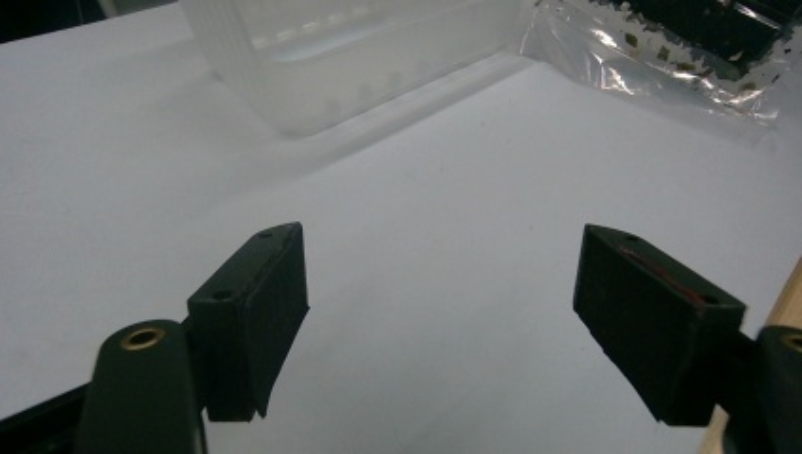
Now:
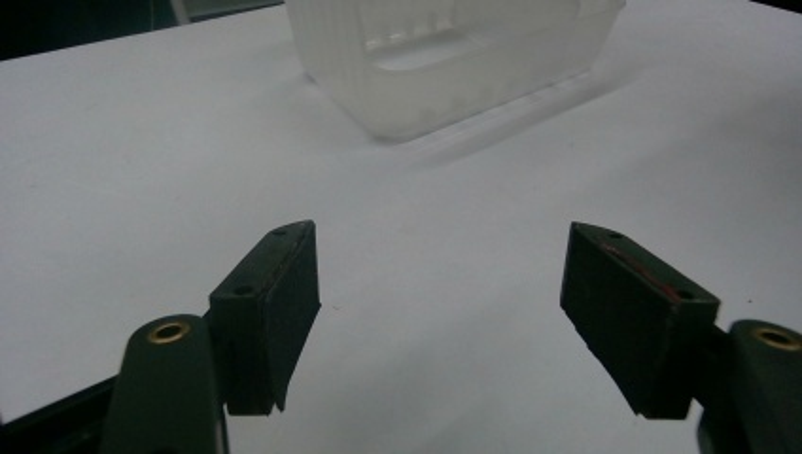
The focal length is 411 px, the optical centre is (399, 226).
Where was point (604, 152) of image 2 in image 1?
[514, 129]
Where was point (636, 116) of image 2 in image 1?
[549, 90]
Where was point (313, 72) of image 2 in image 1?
[218, 69]
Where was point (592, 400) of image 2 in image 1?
[486, 379]
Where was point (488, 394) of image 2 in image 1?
[383, 385]
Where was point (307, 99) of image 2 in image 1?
[214, 97]
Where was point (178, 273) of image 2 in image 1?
[66, 294]
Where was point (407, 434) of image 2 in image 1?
[299, 434]
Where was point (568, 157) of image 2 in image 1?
[478, 137]
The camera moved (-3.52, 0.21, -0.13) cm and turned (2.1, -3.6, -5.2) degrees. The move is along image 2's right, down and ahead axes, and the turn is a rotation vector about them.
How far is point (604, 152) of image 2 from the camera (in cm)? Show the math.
Same point in image 1: (514, 129)
Lens distortion: small
Without the rotation = (514, 129) rotated by (-2.1, 3.6, 5.2) degrees = (549, 155)
Parallax in x = 549 - 604 = -55 px
Pixels from centre = 549 - 399 = 150 px
Depth = (focal length * move right - pixels from centre * move ahead) / parallax = (411 * (-3.52) - 150 * (-0.13)) / (-55) = (-1446.72 - (-19.5)) / (-55) = -1427.22 / (-55) = 25.9 cm
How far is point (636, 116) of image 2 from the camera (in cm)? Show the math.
Same point in image 1: (549, 90)
Lens distortion: small
Without the rotation = (549, 90) rotated by (-2.1, 3.6, 5.2) degrees = (588, 119)
Parallax in x = 588 - 636 = -48 px
Pixels from centre = 588 - 399 = 189 px
Depth = (focal length * move right - pixels from centre * move ahead) / parallax = (411 * (-3.52) - 189 * (-0.13)) / (-48) = (-1446.72 - (-24.57)) / (-48) = -1422.15 / (-48) = 29.6 cm
